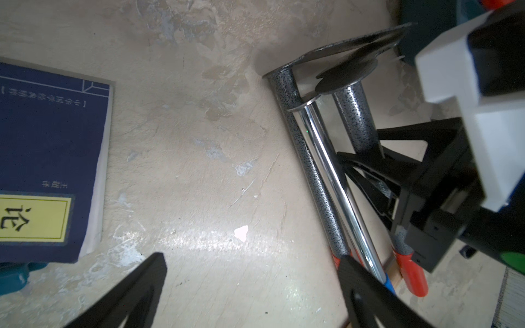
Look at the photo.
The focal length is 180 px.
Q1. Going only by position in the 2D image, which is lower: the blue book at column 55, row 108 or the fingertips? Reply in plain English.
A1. In the 2D image, the fingertips appear lower than the blue book at column 55, row 108.

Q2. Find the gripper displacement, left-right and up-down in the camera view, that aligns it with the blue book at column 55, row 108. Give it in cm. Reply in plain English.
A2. Pointing the fingers straight at the blue book at column 55, row 108 calls for a shift of 14.8 cm left and 5.8 cm up.

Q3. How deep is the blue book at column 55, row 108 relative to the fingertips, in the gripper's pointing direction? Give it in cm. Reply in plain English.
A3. Projected onto the approach axis, the distance from the fingertips to the blue book at column 55, row 108 comes to 7.5 cm.

